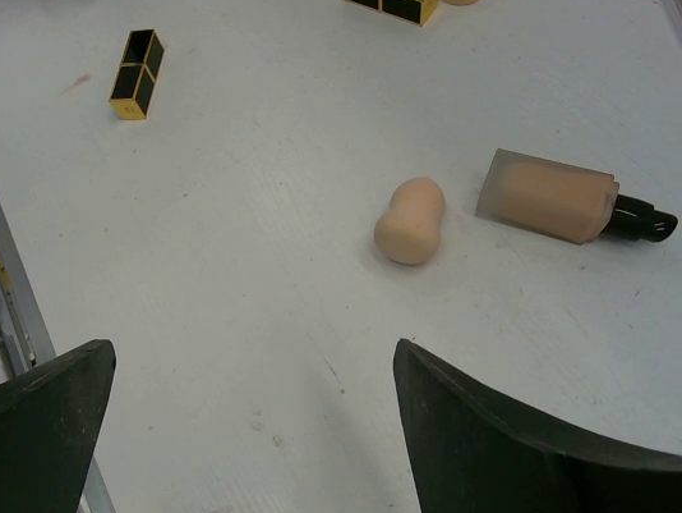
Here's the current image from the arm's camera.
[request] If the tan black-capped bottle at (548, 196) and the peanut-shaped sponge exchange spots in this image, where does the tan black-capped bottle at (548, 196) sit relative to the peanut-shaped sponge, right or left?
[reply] left
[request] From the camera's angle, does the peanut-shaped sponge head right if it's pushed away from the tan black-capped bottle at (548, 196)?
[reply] no
